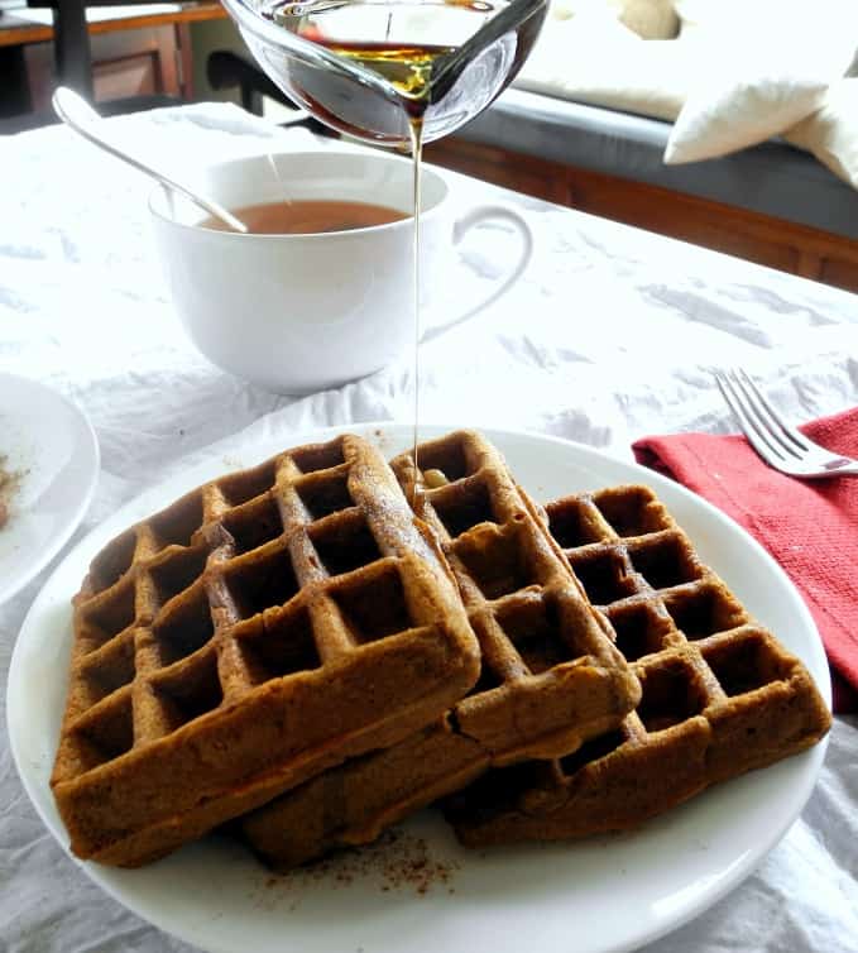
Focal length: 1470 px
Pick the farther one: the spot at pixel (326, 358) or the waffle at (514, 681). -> It's the spot at pixel (326, 358).
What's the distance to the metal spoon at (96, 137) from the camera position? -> 21.6 in.
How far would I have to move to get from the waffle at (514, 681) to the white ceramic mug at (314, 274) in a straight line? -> They're about 7.5 in apart.
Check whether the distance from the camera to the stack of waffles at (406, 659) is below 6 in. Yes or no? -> no
